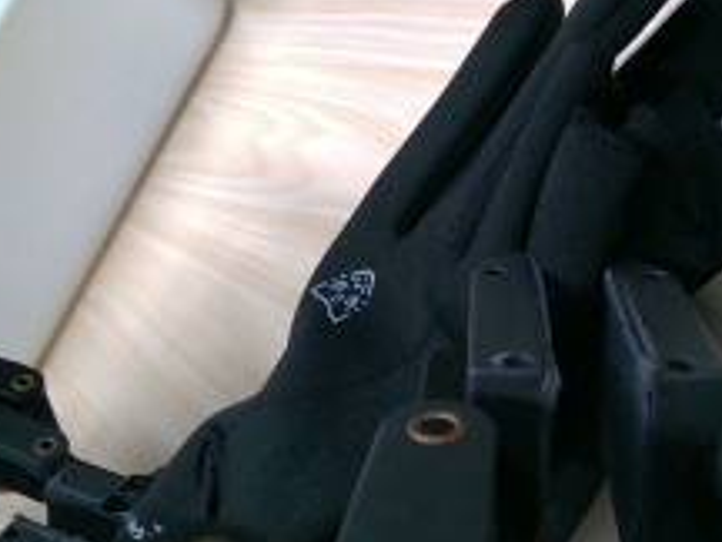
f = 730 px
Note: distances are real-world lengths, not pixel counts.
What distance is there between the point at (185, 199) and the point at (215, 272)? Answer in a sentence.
A string stretched from the point at (185, 199) to the point at (215, 272) would measure 6.6 centimetres.
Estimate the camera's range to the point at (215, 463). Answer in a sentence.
Measured from the camera, the point at (215, 463) is 15.9 centimetres away.
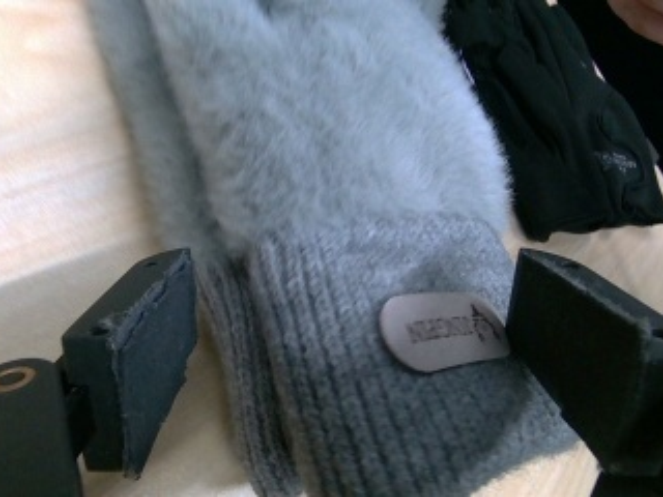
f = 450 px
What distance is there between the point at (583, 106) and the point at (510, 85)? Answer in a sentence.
A string stretched from the point at (583, 106) to the point at (510, 85) would measure 7.6 centimetres.
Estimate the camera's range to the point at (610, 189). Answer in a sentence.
Measured from the camera, the point at (610, 189) is 29.0 centimetres away.
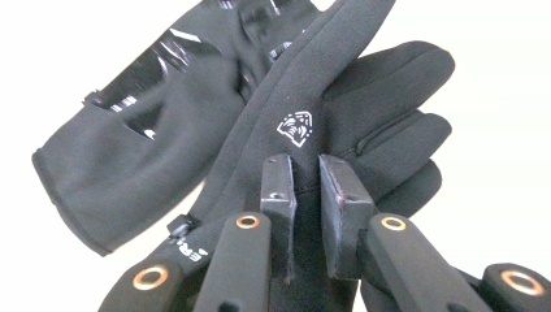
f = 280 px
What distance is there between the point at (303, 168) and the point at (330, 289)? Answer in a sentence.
A string stretched from the point at (303, 168) to the point at (330, 289) would measure 4.1 centimetres.
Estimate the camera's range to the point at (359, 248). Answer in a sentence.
Measured from the camera, the point at (359, 248) is 7.4 centimetres away.
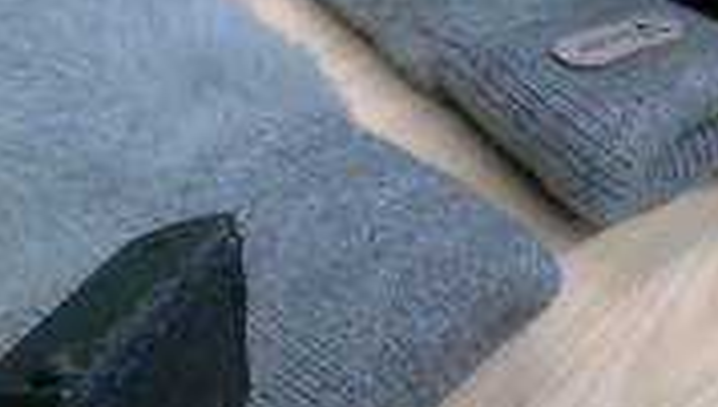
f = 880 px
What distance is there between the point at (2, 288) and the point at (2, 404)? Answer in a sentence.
A string stretched from the point at (2, 288) to the point at (2, 404) would measure 9.7 centimetres.
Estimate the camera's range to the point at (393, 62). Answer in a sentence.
Measured from the camera, the point at (393, 62) is 24.7 centimetres away.
